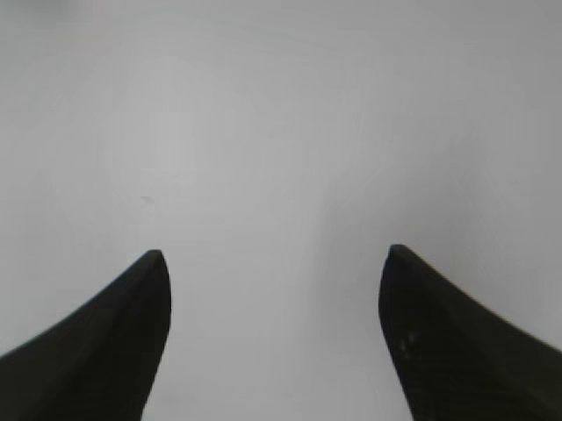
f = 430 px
Prompt: When you look at this photo, can you tell me which of the two, the spot at [147, 28] or the spot at [108, 389], is positioned farther away from the camera that took it?
Response: The spot at [147, 28]

Prompt: Guess how far the spot at [277, 239] is from the lens.
Response: Approximately 35.5 centimeters

Prompt: Compute the norm of the vector from the spot at [186, 356] to the spot at [108, 389].
Response: Approximately 30.7 centimeters

Prompt: The spot at [375, 231] is how far from the camera?
Response: Approximately 35.4 centimeters

Prompt: Has the spot at [379, 262] got more than 50 centimeters of space between it and the camera?
Response: No

Prompt: Determine whether the spot at [340, 379] is positioned at a distance of less than 80 centimeters from the camera.
Response: Yes

